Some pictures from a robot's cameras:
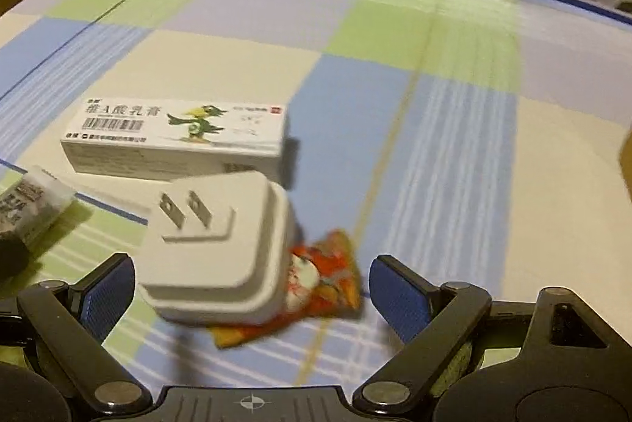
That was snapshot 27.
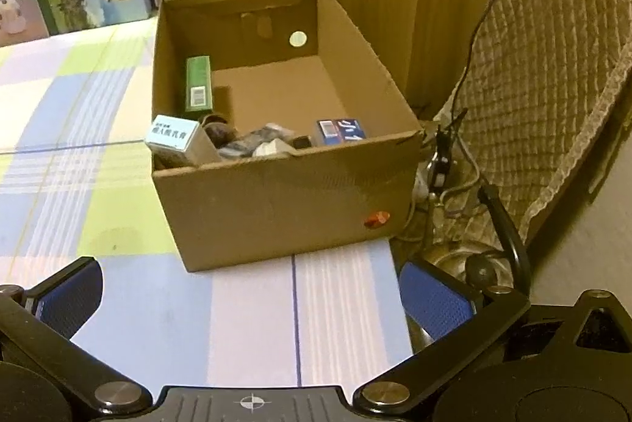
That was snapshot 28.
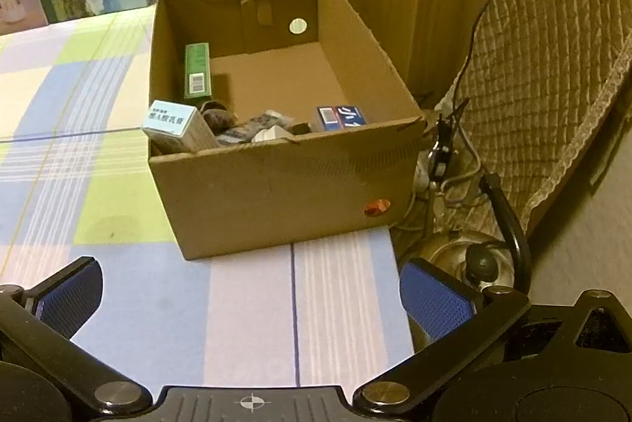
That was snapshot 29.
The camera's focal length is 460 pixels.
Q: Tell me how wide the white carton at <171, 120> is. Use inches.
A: 1.9 inches
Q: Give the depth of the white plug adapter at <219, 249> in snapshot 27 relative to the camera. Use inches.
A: 6.9 inches
